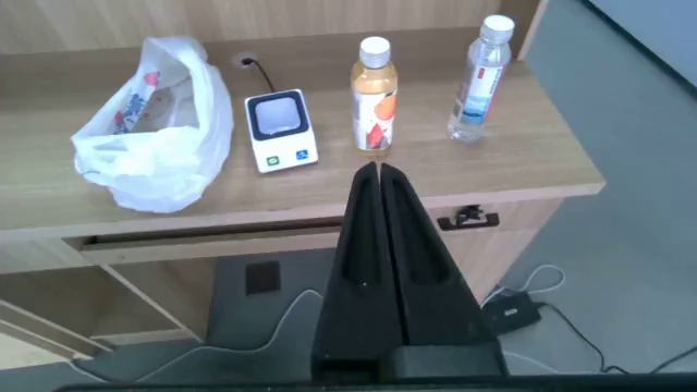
The camera sees the surface at (x=105, y=93) at a depth of 585 mm.
The 3D distance between the surface at (x=105, y=93) and the surface at (x=245, y=232) comes to 338 mm.
Along the camera's viewing axis, the surface at (x=369, y=156) is 512 mm out.
